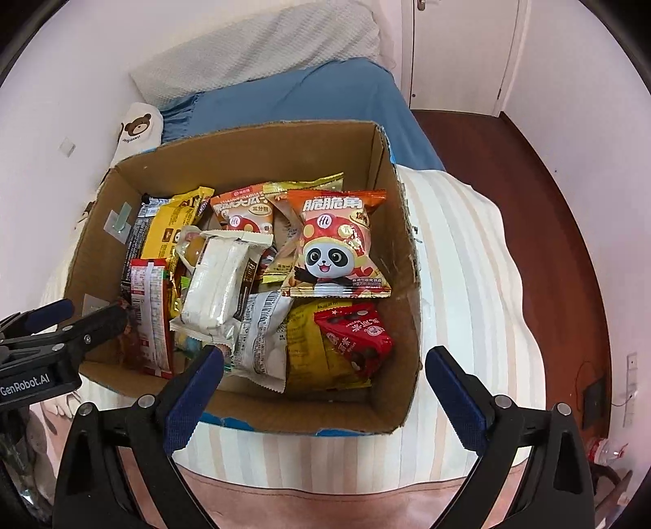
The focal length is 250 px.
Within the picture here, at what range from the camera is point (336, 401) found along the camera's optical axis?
214 mm

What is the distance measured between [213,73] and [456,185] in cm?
148.4

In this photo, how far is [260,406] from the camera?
17.3 cm

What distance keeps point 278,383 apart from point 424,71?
6.041ft

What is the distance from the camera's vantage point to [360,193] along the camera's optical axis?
19.6 centimetres

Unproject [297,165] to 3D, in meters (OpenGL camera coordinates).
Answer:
(-0.027, 0.118, -0.249)

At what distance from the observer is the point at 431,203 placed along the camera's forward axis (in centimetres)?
29.1

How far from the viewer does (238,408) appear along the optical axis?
0.15 metres

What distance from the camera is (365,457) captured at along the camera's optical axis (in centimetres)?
19.9

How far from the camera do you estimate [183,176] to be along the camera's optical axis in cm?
25.5

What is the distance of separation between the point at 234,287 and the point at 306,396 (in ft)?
0.39

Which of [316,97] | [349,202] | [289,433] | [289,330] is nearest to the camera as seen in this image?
[289,433]

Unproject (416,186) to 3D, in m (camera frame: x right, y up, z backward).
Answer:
(0.126, 0.122, -0.311)

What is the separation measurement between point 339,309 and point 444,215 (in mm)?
189

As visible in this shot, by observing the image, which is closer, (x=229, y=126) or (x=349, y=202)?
(x=349, y=202)

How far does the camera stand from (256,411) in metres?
0.15

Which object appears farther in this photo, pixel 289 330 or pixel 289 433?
pixel 289 330

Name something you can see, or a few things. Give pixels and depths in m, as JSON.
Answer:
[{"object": "striped blanket", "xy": [467, 285], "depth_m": 0.239}, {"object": "orange panda bag", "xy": [337, 243], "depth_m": 0.179}, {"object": "open cardboard box", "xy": [390, 243], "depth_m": 0.193}, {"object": "red-and-white pack", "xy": [150, 313], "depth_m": 0.222}, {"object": "wooden floor", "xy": [508, 162], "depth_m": 1.194}, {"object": "small red packet", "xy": [358, 333], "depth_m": 0.175}]
